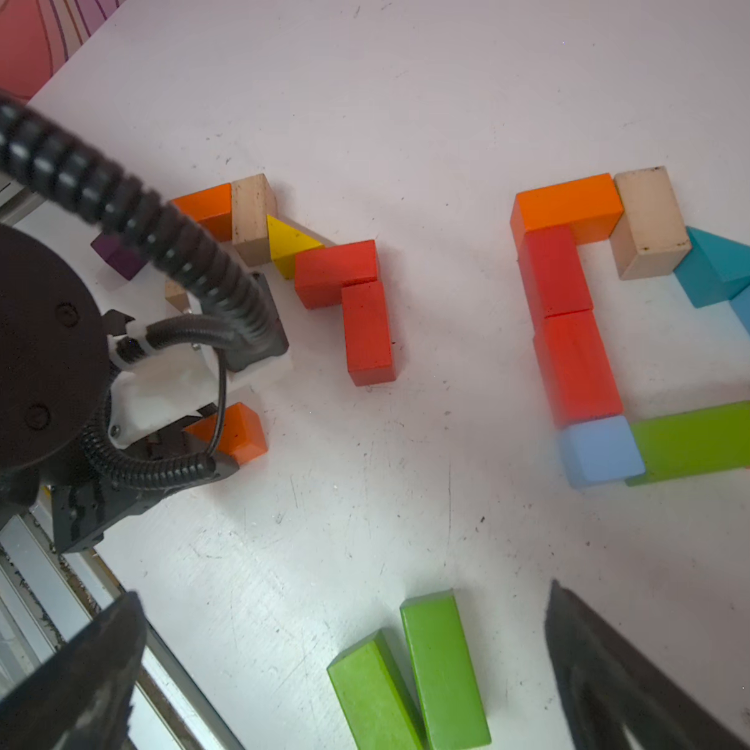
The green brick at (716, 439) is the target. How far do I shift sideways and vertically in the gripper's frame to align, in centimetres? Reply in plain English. Go 19.1 centimetres right and 3.9 centimetres down.
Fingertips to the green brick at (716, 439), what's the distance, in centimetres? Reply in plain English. Around 23.1 centimetres to the green brick at (716, 439).
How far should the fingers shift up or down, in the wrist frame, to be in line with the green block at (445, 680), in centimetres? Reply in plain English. Offset is 13.7 centimetres down.
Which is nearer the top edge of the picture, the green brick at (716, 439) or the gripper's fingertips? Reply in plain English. The green brick at (716, 439) is closer to the top edge than the gripper's fingertips.
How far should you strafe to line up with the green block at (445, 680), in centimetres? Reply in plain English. 4.7 centimetres right, roughly.
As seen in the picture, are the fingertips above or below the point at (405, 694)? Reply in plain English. In the picture, the fingertips are above the point at (405, 694).
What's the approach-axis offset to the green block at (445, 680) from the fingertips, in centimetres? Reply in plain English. 6.4 centimetres or so.
